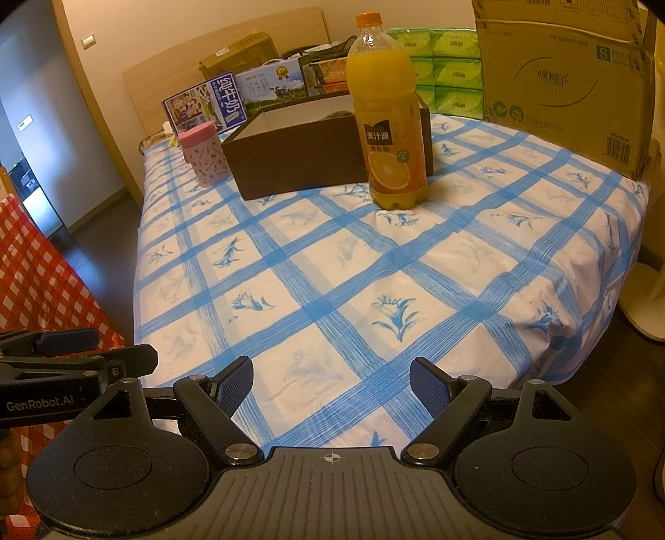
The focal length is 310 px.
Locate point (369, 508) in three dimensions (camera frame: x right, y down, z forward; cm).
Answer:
(0.6, 3.7, 4.2)

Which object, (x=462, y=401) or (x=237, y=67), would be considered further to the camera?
(x=237, y=67)

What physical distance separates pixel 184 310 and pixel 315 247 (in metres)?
0.19

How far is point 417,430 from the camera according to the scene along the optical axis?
8.33 inches

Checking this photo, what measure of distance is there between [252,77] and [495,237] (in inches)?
42.04

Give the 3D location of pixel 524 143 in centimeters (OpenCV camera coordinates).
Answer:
(39.7, -29.6, 50.1)

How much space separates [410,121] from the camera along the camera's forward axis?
337 millimetres

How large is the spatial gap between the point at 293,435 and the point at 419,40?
34.22 inches

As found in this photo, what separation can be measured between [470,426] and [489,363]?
0.652ft

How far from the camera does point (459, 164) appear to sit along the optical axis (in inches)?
18.94

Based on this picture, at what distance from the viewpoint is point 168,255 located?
0.47 m

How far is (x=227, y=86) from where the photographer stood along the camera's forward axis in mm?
933

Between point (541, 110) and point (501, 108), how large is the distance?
116 millimetres

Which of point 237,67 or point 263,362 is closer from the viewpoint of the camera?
point 263,362

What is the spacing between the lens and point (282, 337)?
30.3 centimetres

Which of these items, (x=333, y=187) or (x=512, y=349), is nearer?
(x=512, y=349)

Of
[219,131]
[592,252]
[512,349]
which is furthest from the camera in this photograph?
[219,131]

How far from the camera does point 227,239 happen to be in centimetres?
45.7

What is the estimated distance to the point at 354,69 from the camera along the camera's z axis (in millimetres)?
306

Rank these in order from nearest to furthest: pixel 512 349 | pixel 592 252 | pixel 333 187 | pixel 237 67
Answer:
pixel 512 349
pixel 592 252
pixel 333 187
pixel 237 67

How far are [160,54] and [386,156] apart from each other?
5.807ft

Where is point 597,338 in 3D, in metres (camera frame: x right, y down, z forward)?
(0.377, 0.072, 0.318)

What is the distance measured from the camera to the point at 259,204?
20.23 inches
